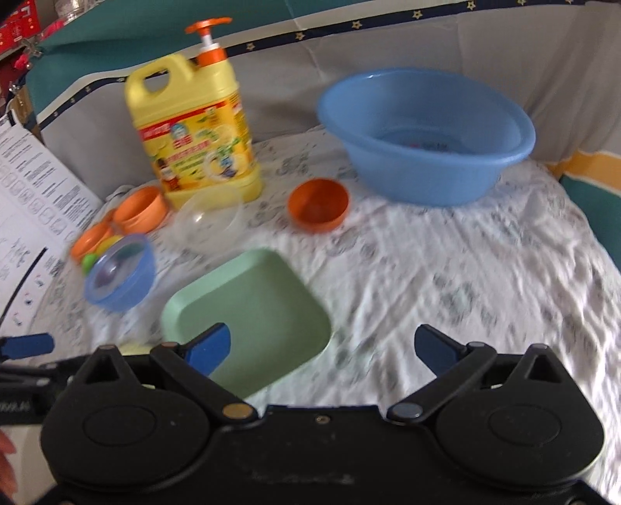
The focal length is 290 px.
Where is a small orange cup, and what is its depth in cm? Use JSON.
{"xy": [318, 206], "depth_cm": 32.3}
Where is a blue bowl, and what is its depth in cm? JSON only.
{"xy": [425, 137], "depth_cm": 41.3}
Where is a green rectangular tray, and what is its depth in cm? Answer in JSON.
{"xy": [279, 326], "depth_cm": 24.3}
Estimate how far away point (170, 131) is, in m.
0.30
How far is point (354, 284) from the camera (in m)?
0.26
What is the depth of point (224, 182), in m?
0.36
